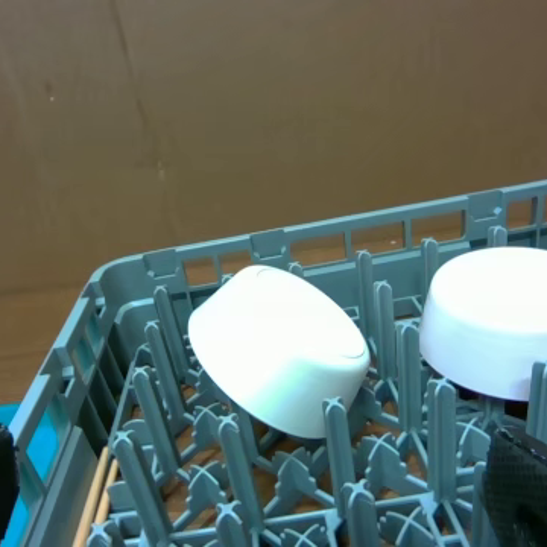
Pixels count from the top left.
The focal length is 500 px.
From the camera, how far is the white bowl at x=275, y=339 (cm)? The camera is 26.9 centimeters from the white bowl at x=275, y=339.
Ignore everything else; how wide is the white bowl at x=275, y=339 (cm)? I'd estimate 10.5 centimeters.
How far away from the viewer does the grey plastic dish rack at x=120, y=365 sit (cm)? About 42.1 centimeters from the camera.
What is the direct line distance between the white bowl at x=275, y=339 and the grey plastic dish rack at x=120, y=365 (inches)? I'd say 7.9 inches.
